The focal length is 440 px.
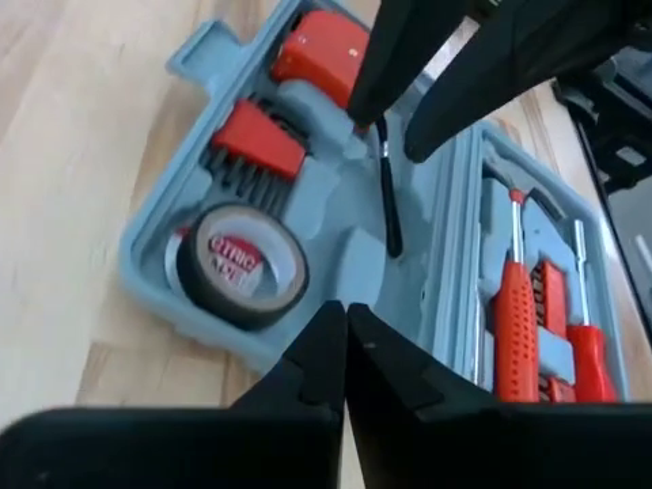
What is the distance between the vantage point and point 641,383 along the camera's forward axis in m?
0.32

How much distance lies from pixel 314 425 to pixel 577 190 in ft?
1.40

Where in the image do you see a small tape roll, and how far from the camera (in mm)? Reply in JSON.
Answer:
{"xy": [239, 265], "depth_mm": 158}

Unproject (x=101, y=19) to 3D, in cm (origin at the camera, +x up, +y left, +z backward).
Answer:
(10.9, 10.9, -20.9)

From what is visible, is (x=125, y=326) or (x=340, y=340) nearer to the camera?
(x=340, y=340)

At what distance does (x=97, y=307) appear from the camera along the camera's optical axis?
0.15 m

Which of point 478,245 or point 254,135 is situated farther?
point 478,245

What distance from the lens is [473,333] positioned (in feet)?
0.69

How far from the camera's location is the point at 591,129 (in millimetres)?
525

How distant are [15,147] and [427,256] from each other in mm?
191

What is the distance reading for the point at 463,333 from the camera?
0.21 meters

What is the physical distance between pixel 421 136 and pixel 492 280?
0.13m

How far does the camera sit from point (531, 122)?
41.3 centimetres

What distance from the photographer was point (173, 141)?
0.656ft

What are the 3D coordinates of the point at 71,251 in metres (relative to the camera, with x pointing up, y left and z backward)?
(-0.003, 0.092, -0.154)

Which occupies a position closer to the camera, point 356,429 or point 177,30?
point 356,429

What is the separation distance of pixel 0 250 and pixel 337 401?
0.14 m

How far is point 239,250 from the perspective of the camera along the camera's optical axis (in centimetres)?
16.1
